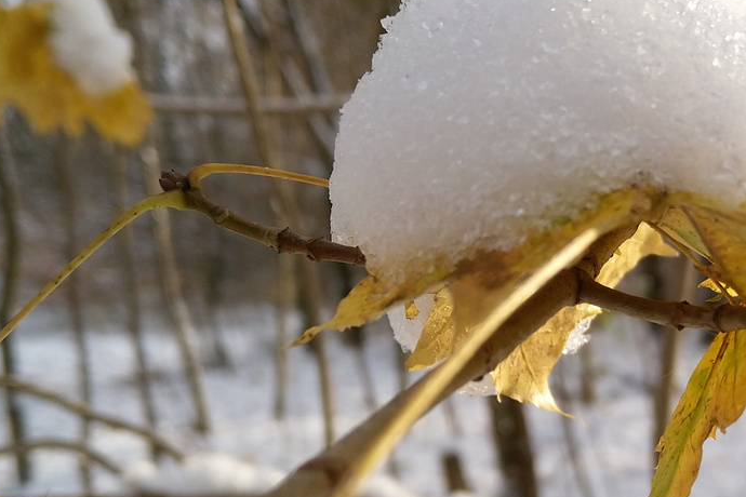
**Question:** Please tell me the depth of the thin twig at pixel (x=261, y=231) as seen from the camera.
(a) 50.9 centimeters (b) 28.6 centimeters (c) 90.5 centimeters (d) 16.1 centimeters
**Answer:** (d)

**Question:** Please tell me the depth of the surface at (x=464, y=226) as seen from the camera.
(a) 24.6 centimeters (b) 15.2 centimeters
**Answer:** (b)

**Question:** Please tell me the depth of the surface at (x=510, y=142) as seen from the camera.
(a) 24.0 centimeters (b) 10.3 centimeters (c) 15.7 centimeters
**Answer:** (c)

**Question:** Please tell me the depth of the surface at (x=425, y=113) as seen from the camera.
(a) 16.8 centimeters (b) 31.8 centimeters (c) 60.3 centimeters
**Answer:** (a)

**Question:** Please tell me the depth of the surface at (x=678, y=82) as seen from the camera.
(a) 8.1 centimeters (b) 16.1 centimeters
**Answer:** (b)

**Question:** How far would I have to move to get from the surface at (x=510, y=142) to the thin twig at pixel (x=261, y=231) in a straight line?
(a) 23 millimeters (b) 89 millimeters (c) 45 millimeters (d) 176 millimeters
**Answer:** (c)

